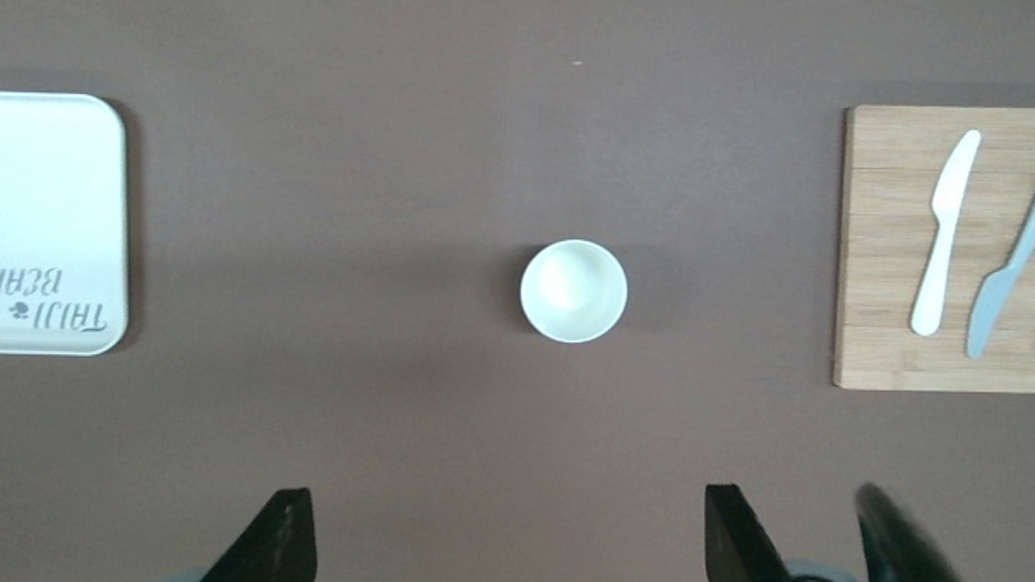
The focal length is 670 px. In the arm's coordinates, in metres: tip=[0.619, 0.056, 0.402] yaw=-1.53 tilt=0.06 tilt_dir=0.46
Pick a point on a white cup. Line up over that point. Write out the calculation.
White cup: at (573, 285)
Spot straight below the gripper: (547, 299)
Offset right in the image ≈ 0.021 m
Offset up in the image ≈ 0.011 m
Image right, in the arm's axes = (cos(yaw), sin(yaw)) = (cos(-1.53), sin(-1.53)) = (0.041, -0.999)
Image up, in the arm's axes = (-sin(yaw), cos(yaw)) = (0.999, 0.041)
Move = offset right × image right + offset up × image up = 0.021 × (0.041, -0.999) + 0.011 × (0.999, 0.041) = (0.012, -0.021) m
Goal = tip + move = (0.619, 0.056) + (0.012, -0.021) = (0.631, 0.035) m
Distance to move = √(0.012² + (-0.021)²) = 0.024 m
Lined up already (within 0.02 m)? 0.024 ≥ 0.02, so no
